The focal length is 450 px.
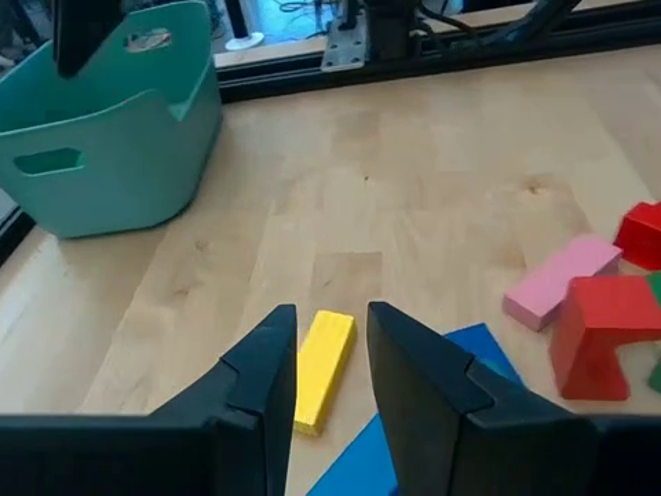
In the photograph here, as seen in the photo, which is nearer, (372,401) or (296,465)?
(296,465)

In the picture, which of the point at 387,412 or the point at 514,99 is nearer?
the point at 387,412

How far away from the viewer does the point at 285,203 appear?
391mm

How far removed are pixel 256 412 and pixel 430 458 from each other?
35 mm

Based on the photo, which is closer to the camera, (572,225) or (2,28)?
(572,225)

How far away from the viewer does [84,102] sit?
509 mm

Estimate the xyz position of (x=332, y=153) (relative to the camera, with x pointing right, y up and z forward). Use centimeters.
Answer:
(0.1, 9.1, 43.5)

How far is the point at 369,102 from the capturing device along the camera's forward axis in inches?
19.69

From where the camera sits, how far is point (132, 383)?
0.905 feet

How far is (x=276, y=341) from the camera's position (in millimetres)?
82

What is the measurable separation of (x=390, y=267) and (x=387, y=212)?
0.06 meters

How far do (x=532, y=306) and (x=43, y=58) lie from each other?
0.52 meters

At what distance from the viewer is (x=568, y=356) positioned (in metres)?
0.22

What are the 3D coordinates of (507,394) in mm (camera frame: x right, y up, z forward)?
(25, -21, 65)

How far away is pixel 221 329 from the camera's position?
29.8 cm

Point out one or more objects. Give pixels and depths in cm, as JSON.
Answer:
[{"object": "yellow bar", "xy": [325, 364], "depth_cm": 25.2}]

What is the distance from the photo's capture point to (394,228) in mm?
346

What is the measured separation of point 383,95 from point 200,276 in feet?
0.98
